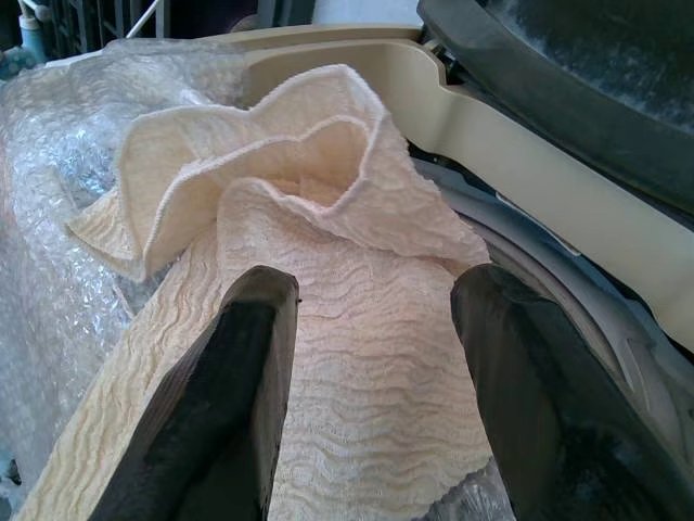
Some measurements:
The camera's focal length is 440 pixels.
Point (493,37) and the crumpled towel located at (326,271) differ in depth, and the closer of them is the crumpled towel located at (326,271).
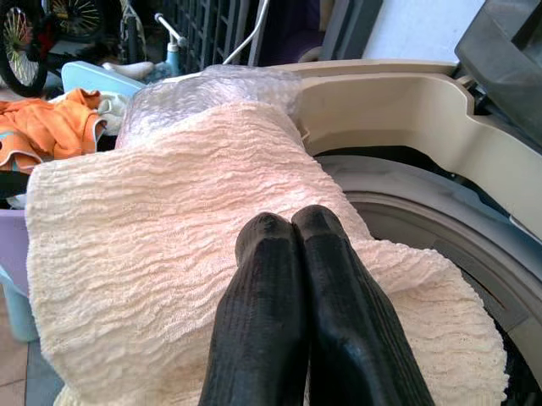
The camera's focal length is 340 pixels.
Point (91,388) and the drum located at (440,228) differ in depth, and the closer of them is point (91,388).
